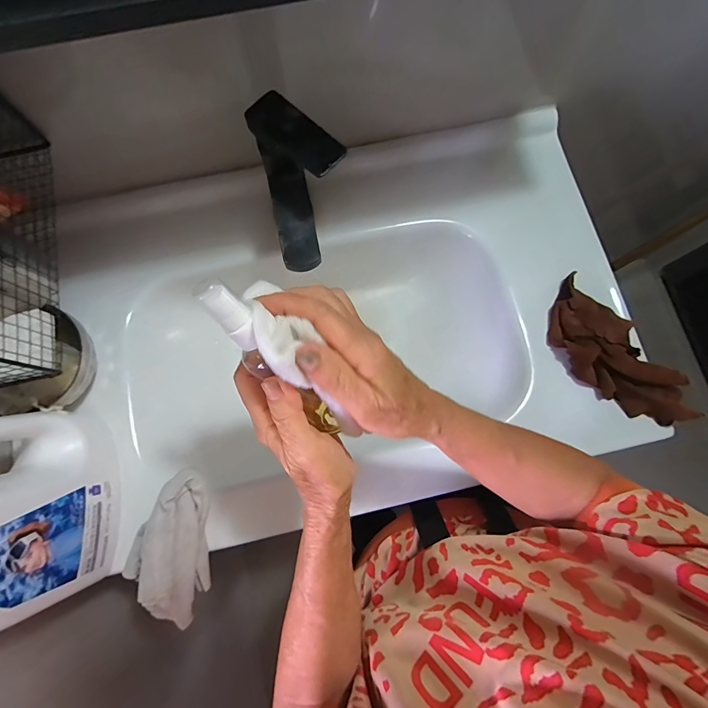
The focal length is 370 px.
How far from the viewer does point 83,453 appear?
1.330 ft

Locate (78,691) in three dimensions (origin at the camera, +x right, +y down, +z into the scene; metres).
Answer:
(-0.367, 0.450, 0.495)

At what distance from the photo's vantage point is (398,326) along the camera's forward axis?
1.920ft

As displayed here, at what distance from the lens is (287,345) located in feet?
0.706

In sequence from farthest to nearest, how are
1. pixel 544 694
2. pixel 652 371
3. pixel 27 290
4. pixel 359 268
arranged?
pixel 359 268
pixel 652 371
pixel 27 290
pixel 544 694

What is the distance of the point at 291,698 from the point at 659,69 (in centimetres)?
132.5

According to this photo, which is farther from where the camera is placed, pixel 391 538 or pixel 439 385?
pixel 439 385

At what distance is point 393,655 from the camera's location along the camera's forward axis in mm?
265

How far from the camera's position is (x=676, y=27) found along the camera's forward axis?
28.13 inches

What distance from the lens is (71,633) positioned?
510mm

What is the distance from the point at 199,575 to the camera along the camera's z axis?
40.9cm

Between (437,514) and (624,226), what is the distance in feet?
4.295

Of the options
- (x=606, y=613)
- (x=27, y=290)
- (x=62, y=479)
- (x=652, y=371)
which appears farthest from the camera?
(x=652, y=371)

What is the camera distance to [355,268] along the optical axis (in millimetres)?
573

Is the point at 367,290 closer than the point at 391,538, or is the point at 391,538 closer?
the point at 391,538

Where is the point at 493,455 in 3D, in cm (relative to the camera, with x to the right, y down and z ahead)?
(10.4, 7.6, 27.7)

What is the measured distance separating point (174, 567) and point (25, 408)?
0.791ft

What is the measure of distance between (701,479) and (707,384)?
324 mm

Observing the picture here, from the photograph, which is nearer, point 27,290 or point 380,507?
point 27,290

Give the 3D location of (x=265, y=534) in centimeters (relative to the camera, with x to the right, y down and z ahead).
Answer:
(-10.5, 21.4, 44.0)

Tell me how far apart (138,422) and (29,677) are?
0.327 meters

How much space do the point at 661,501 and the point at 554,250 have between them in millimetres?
335

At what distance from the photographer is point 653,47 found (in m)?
0.820
